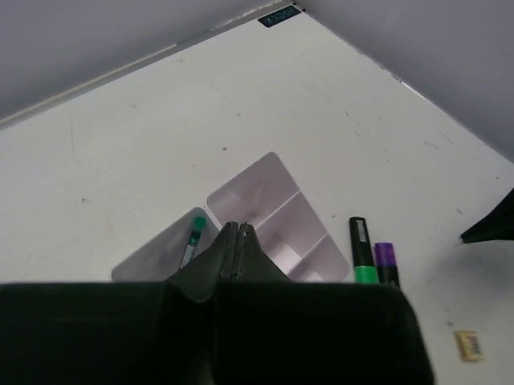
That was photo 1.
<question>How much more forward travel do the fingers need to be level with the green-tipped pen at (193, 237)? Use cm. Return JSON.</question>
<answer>{"value_cm": 7.4}</answer>
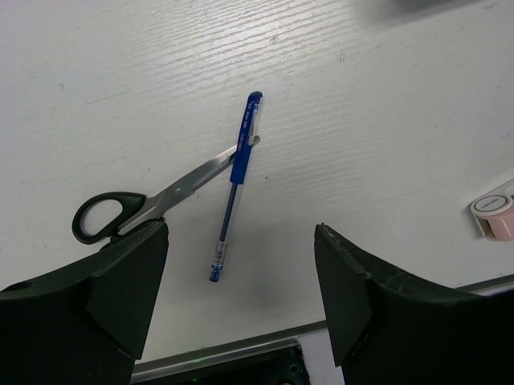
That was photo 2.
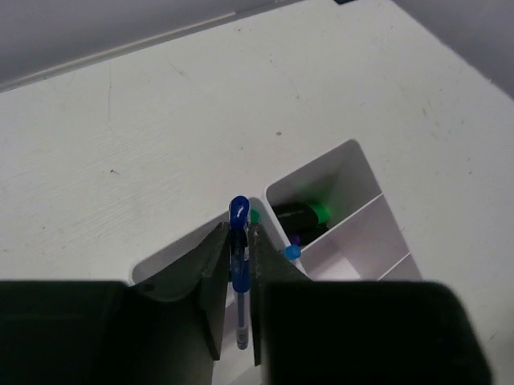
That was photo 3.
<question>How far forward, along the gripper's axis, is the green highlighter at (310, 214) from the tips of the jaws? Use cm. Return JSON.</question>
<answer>{"value_cm": 9.2}</answer>
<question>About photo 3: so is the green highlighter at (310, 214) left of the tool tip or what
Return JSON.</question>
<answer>{"value": false}</answer>
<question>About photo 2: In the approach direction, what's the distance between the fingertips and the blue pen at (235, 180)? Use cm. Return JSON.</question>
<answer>{"value_cm": 7.2}</answer>
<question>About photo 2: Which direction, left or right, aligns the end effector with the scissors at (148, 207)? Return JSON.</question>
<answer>{"value": "left"}</answer>
